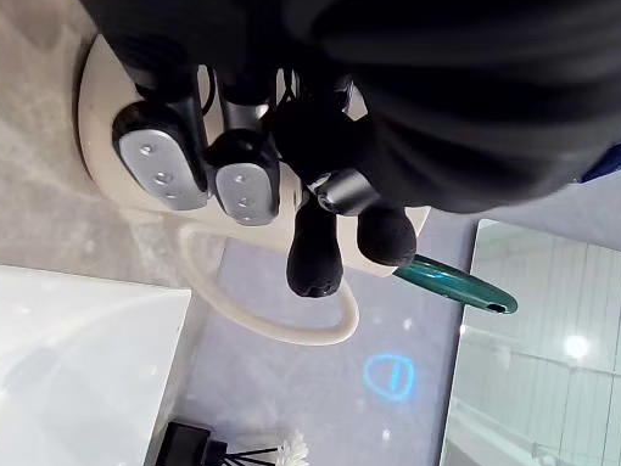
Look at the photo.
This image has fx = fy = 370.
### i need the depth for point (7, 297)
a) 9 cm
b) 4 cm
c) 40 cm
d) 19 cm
d

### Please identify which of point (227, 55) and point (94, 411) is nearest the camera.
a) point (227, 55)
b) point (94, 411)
a

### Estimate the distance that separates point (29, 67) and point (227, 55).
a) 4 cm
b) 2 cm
a

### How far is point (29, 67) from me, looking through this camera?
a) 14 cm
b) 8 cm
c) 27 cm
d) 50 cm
b

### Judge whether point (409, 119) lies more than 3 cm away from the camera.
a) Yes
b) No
a

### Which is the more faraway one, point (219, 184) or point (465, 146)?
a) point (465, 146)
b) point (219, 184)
b

